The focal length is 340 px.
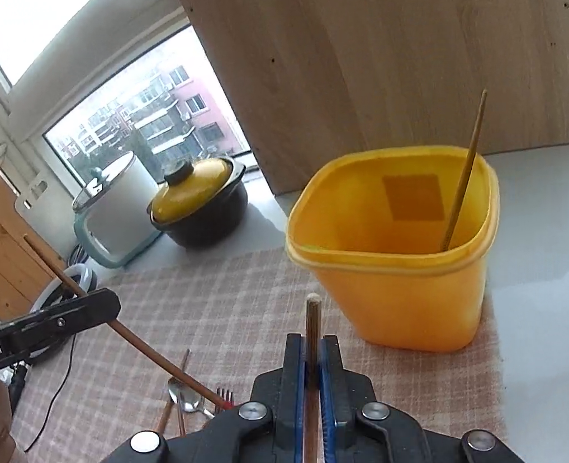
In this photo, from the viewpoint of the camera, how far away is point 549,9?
0.266m

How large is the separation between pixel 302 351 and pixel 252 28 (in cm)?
43.4

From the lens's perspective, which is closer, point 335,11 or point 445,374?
point 445,374

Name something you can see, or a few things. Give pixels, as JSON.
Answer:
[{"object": "paler chopstick", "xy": [312, 311]}, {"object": "yellow bin", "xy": [392, 249]}]

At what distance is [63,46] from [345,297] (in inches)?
26.96

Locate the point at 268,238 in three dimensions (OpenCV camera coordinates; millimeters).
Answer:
(-24, 10, 493)

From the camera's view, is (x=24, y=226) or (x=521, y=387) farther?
(x=24, y=226)

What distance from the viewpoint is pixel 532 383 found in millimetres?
204

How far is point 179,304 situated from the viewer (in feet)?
1.538

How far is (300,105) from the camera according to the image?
1.512 ft

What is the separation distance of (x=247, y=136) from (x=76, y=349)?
473 millimetres

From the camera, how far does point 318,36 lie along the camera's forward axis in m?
0.393

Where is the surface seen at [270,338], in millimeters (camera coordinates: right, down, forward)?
(-16, 116, 362)

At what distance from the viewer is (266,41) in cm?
41.4

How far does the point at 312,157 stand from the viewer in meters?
0.507

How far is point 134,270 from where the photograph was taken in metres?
0.602

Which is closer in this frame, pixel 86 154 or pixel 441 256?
pixel 441 256

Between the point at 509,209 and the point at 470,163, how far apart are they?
187mm
